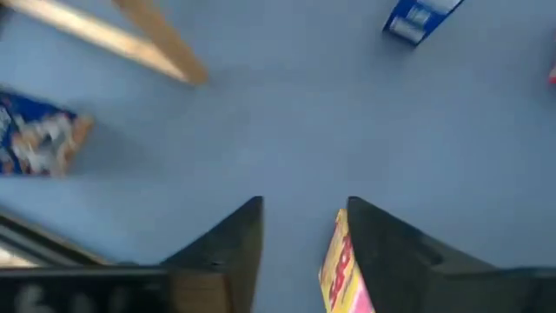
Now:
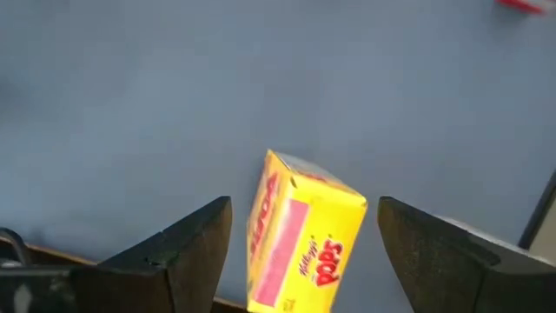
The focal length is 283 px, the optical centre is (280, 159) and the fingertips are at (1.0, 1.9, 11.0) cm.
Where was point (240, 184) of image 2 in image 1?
[314, 236]
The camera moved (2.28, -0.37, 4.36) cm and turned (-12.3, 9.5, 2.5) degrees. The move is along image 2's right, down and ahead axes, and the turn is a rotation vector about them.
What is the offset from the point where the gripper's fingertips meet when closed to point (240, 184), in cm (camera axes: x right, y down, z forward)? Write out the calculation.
Same point in image 1: (314, 236)
Lens distortion: small
Corrected for the turn = (314, 236) rotated by (12.3, -9.5, -2.5) degrees = (268, 173)
Shift in x = 268 - 240 = 28 px
Pixels from centre = 268 - 280 = -12 px
Depth = (focal length * move right - pixels from centre * move ahead) / shift = (283 * 2.28 - (-12) * 4.36) / 28 = (645.24 - (-52.32)) / 28 = 697.56 / 28 = 24.9 cm
Right of the camera = (x - centre x) * depth / focal length = (240 - 280) * 24.9 / 283 = -3.5 cm
Down from the camera = (y - centre y) * depth / focal length = (184 - 159) * 24.9 / 283 = 2.2 cm
From the fingertips = (right, down, depth) - fingertips = (-3.5, 2.2, 24.9) - (1.0, 1.9, 11.0) = (-4.5, 0.3, 13.9) cm
If I closed now, would that point be between the fingertips? no
